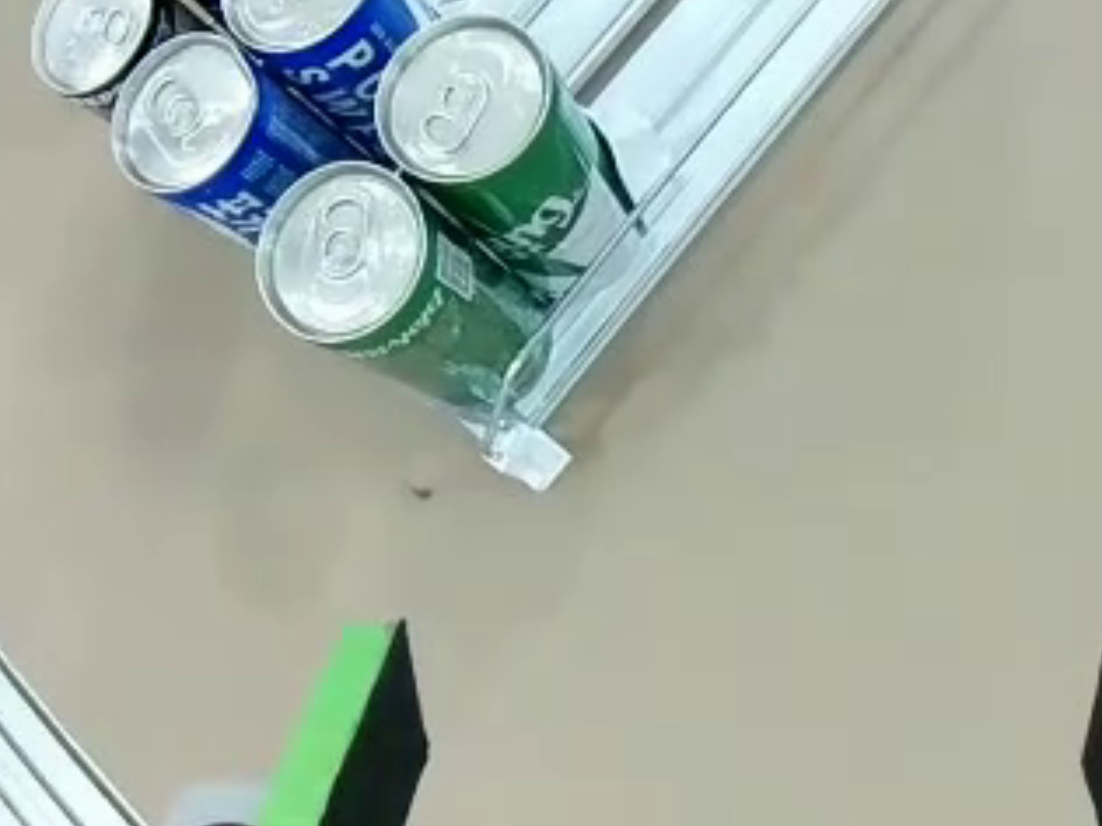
**Question:** Depth to the blue can at [320, 5], please. In centimetres, please. Tell me briefly.
**Answer:** I'd estimate 35.8 centimeters.

**Question:** Any idea how wide the green can at [365, 274] is, in centimetres? Tell me briefly.
**Answer:** The green can at [365, 274]: about 4.4 centimeters.

**Question:** Say the depth of the green can at [365, 274]. In centimetres, please. Tell me briefly.
**Answer:** 33.6 centimeters or so.

